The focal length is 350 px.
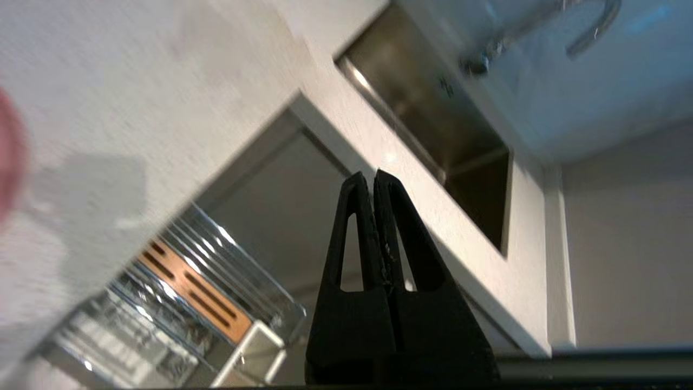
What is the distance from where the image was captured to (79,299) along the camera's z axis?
0.252 m

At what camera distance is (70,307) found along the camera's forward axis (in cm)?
24.7
